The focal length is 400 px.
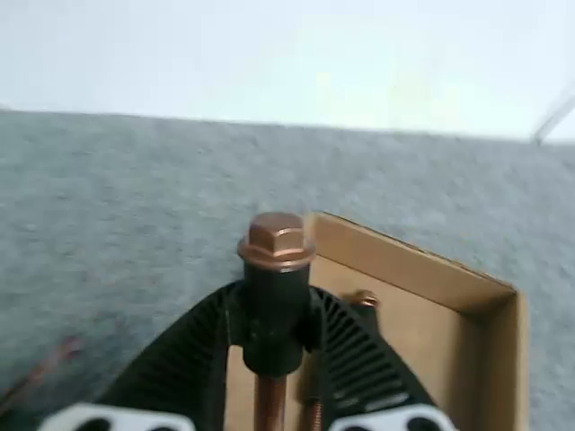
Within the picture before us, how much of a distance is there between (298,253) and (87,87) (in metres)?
0.381

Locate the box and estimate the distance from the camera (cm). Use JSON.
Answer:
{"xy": [422, 270], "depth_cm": 28.6}

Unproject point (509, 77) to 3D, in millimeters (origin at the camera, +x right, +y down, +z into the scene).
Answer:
(231, -151, 444)

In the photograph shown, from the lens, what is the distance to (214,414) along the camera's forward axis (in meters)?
0.081

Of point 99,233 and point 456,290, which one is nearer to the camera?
point 456,290

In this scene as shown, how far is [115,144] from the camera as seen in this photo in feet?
1.332

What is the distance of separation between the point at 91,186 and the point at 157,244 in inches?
3.75

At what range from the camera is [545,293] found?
0.327m

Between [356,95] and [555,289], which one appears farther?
[356,95]

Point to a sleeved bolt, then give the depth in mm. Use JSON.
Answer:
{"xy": [276, 241], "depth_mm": 111}

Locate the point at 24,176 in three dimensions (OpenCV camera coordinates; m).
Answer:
(-0.237, -0.034, 0.353)

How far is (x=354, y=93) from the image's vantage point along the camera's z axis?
17.19 inches

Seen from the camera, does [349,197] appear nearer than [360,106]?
Yes

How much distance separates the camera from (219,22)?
0.379 metres

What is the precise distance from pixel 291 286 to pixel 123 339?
0.184m

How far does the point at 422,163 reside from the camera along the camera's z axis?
0.448 metres

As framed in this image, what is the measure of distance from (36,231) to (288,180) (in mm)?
214

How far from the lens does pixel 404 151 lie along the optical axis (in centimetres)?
46.5

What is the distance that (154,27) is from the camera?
376 millimetres
